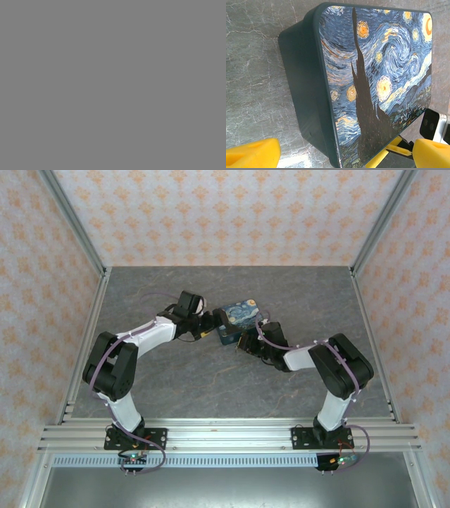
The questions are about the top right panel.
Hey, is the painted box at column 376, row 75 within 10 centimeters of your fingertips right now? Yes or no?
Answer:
yes
